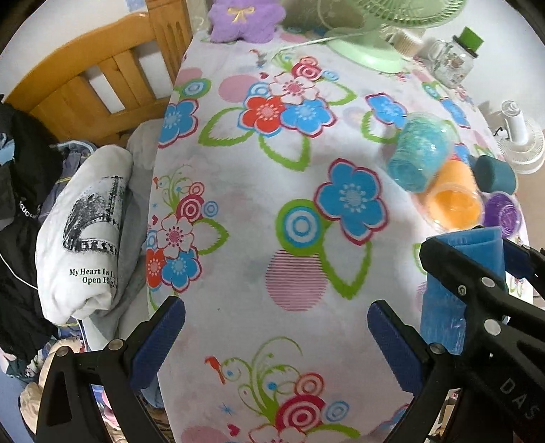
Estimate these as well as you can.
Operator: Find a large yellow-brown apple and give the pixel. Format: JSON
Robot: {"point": null}
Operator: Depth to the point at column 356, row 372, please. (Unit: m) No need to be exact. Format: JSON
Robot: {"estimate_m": 0.17}
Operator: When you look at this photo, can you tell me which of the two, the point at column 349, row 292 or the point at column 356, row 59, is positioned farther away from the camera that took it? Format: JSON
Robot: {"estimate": "point at column 356, row 59"}
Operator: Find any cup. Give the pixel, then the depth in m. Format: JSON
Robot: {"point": [443, 311], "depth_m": 0.09}
